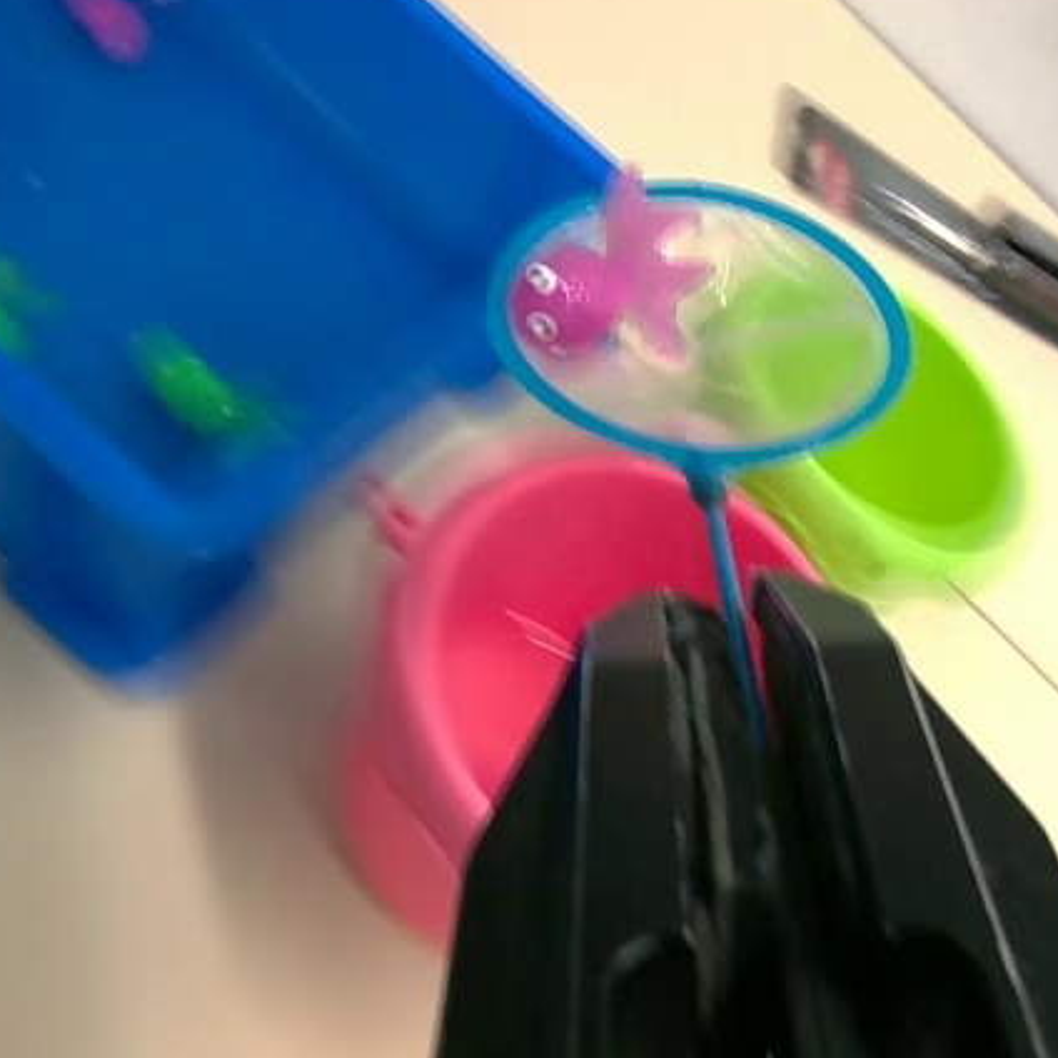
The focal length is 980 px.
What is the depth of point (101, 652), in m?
0.241
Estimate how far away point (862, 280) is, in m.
0.194
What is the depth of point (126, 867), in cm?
22.5
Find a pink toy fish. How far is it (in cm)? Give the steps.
Location: (577, 295)
Edges: (579, 246), (682, 351)
Size in the image = √((682 - 579)² + (351 - 246)²) = 147 px
True size ≈ 2.8 cm
Depth = focal length × true size / size in the image = 980 × 2.8 / 147 = 18.7 cm
